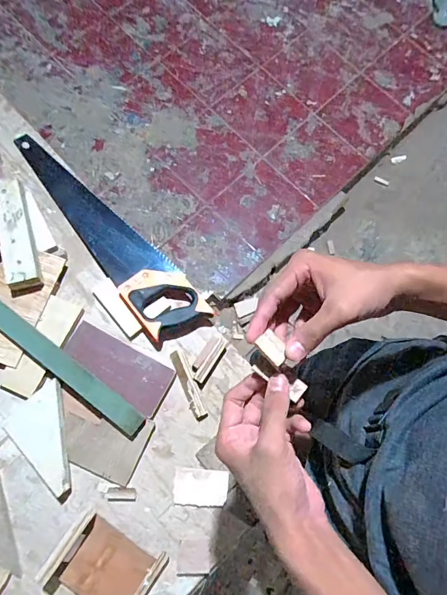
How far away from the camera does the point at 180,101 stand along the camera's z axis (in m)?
1.54

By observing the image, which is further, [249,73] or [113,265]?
[249,73]

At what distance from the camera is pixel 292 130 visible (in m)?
1.53

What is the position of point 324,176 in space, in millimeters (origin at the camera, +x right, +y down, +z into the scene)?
(389, -469, 1452)

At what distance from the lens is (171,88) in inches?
61.43

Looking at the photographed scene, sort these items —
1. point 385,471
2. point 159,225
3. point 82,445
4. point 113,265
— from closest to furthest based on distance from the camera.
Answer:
point 385,471 → point 82,445 → point 113,265 → point 159,225

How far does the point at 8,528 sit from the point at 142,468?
0.23 meters

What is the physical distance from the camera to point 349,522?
15.37 inches

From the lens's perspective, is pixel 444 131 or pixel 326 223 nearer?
pixel 326 223

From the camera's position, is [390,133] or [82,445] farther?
[390,133]

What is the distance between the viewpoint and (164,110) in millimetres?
1508

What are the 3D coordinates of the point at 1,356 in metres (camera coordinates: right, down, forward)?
(-0.382, 0.102, 0.648)

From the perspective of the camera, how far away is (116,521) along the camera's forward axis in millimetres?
606

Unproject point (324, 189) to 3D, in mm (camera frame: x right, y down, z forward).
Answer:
(394, -424, 1473)

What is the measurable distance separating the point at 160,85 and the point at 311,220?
838 millimetres

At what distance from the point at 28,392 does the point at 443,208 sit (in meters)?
1.73

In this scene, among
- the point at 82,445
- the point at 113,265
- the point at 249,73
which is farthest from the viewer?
the point at 249,73

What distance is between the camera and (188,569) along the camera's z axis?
596mm

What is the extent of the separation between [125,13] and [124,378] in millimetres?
1775

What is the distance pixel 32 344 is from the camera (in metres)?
0.65

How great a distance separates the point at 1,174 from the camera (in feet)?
2.48

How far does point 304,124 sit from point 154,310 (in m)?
1.18

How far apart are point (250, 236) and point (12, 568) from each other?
1.12m
